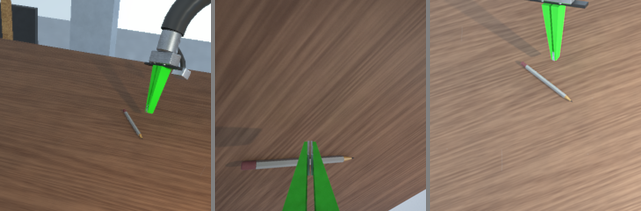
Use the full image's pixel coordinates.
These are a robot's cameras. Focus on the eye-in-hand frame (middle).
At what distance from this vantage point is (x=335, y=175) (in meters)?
0.211

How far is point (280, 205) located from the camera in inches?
8.30

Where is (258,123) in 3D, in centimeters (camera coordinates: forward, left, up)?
(11.1, 5.3, -1.5)

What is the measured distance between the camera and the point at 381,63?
11.9 cm

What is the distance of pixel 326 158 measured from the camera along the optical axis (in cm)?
16.6

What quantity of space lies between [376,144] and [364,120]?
60 mm

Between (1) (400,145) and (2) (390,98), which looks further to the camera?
(1) (400,145)

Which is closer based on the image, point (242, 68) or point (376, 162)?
point (242, 68)

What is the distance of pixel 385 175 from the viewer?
275 millimetres

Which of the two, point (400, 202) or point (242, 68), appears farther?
point (400, 202)

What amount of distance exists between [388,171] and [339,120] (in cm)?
19.8

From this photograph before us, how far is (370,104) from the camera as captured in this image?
0.143 meters

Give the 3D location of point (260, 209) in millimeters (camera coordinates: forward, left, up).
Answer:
(198, 91, -156)

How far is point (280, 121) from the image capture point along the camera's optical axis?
11.8 cm

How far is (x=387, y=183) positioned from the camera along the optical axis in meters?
0.306

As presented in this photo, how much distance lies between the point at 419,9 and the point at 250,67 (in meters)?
0.125

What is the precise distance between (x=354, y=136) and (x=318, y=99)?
7.7cm
